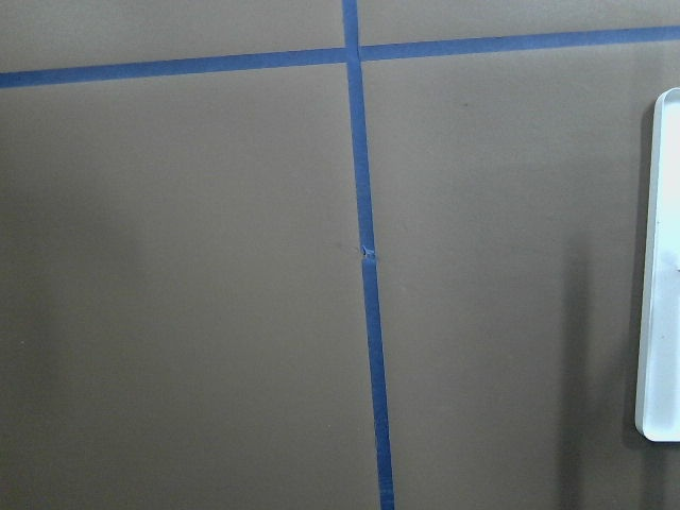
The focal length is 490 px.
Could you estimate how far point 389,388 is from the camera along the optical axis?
0.343 metres

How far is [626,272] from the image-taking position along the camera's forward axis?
0.343 m

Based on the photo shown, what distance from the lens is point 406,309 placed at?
1.117ft

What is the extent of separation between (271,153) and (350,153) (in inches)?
2.08

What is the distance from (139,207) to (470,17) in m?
0.256

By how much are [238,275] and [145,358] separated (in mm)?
85

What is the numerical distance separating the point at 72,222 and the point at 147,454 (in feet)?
0.545

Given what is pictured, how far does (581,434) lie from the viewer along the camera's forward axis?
34.7 centimetres

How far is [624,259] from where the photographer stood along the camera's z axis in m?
0.342

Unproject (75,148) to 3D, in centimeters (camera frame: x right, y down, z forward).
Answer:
(-17.6, -7.3, 32.9)

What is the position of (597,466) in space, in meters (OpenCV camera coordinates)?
(0.182, 0.148, 0.349)

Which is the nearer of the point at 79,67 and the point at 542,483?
the point at 79,67

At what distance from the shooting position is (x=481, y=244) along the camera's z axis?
1.114 ft

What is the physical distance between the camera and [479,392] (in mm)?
344

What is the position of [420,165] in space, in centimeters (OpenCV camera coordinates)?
(5.4, -6.3, 33.6)

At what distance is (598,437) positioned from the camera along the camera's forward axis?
1.141ft

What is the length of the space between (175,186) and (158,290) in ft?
0.234

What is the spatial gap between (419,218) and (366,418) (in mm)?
143

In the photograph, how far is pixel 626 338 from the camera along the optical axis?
0.345 metres
